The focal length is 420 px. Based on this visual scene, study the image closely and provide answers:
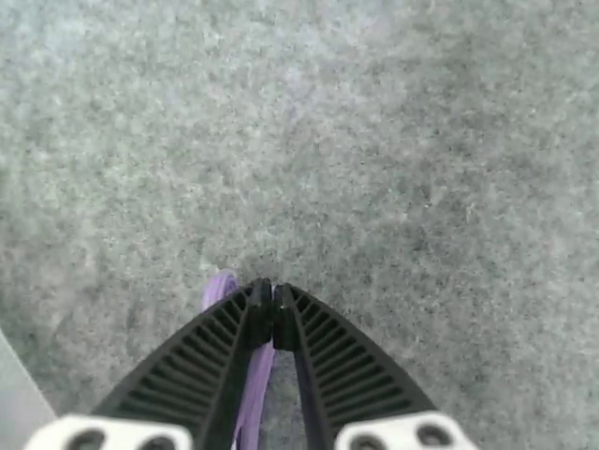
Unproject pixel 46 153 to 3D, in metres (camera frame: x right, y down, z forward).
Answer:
(-0.092, -0.025, 0.148)

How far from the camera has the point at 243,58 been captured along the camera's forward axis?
15.6 cm

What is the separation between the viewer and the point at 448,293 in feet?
0.467

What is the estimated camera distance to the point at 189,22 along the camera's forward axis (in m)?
0.157

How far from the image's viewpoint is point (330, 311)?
113mm

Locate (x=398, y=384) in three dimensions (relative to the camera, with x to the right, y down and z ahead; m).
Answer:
(0.018, 0.032, 0.086)

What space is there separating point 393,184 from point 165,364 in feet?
0.311

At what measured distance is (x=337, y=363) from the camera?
0.310ft

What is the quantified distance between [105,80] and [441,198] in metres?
0.127

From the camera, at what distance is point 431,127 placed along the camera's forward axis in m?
0.152

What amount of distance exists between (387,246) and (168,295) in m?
0.076

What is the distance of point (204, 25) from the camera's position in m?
0.157

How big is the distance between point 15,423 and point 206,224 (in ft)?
0.280

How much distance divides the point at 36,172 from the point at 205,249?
65mm

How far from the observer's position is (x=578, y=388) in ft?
0.451

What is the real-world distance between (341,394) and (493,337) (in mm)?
78

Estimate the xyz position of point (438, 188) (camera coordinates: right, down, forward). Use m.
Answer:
(0.045, -0.013, 0.149)

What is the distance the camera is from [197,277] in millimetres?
142
